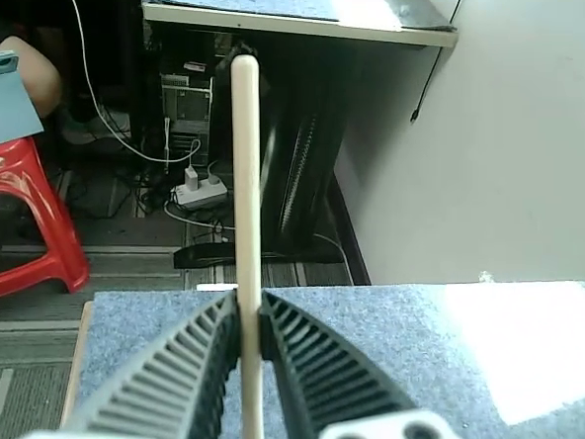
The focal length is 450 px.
shallower of point [567, 345] and the chopstick near [246, 164]: the chopstick near [246, 164]
straight-line distance point [313, 129] to point [135, 257]: 0.67 m
depth to point [132, 300]: 0.37 m
point [313, 129] depth (from camera): 1.13 m
point [109, 260] depth from viewpoint: 1.33 m
point [135, 257] depth estimate: 1.35 m
distant one of point [514, 366], point [123, 384]: point [514, 366]
distance from point [109, 260] to the chopstick near [246, 164]: 1.33 m
